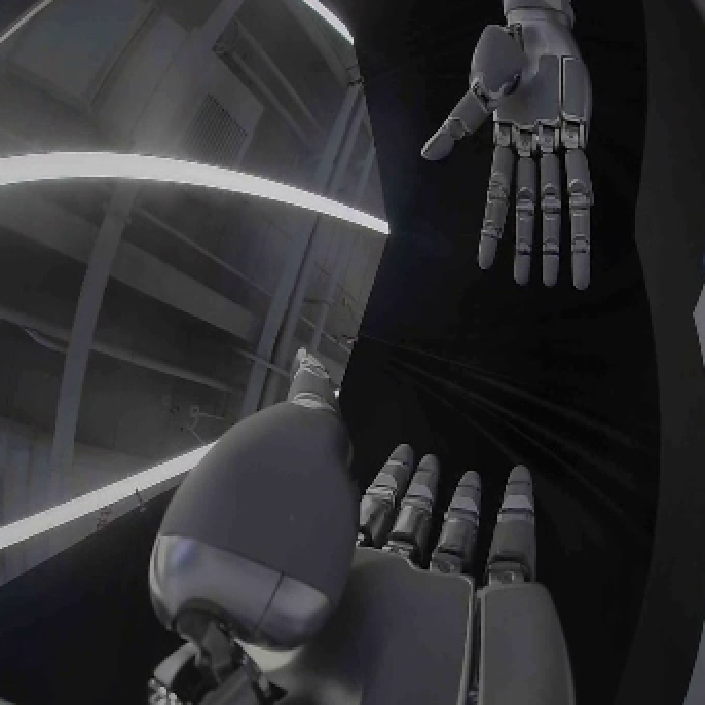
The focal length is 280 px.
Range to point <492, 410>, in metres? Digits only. 1.014
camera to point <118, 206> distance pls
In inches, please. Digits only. 50.2
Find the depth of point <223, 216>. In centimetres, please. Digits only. 207.0
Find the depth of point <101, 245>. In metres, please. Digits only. 1.245
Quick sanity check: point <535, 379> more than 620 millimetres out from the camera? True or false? true
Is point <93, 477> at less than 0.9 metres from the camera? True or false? false
